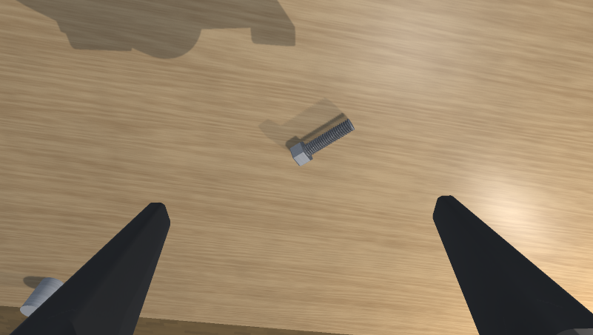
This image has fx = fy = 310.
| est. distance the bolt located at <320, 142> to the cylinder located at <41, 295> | 0.385 meters |
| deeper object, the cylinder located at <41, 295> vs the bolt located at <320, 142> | The cylinder |
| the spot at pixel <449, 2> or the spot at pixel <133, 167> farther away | The spot at pixel <133, 167> |
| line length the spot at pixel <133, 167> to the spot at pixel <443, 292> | 0.410 meters |
